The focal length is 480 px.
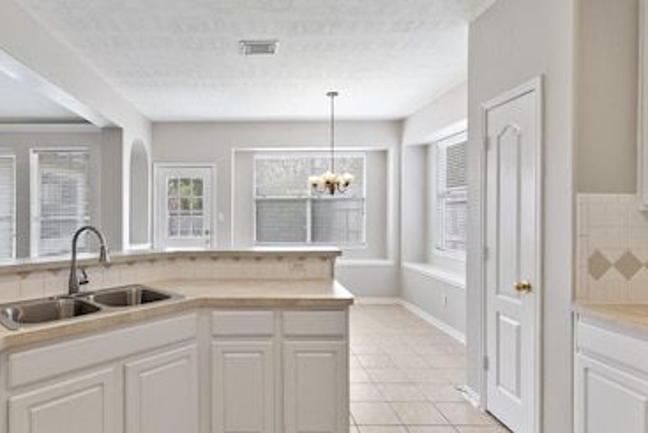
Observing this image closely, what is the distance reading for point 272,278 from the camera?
10.3 feet

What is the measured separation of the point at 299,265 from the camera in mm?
3173

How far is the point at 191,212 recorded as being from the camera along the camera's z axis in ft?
23.8

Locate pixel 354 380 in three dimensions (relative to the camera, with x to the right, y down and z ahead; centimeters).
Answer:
(21, 131, 398)

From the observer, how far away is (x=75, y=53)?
3740mm

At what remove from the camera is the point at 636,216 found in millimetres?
2558

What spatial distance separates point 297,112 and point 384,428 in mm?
4467

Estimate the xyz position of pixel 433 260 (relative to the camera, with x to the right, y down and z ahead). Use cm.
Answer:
(143, 60, 693)

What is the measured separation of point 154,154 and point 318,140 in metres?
2.48

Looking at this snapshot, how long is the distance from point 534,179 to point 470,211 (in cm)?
77

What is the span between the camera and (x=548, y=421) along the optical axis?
8.98 ft

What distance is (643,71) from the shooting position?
250cm

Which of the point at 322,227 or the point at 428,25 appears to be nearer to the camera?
the point at 428,25

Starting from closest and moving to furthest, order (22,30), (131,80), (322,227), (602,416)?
(602,416) → (22,30) → (131,80) → (322,227)

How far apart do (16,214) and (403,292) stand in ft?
18.6

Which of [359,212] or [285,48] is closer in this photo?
[285,48]

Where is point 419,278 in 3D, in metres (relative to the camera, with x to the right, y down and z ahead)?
(1.20, 0.81, 6.70)

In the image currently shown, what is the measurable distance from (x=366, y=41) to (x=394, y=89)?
1625 mm

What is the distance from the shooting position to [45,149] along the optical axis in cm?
628

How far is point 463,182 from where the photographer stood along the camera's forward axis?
19.9ft

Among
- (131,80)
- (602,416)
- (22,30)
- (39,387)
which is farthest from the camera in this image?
(131,80)

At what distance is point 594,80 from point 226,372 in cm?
233
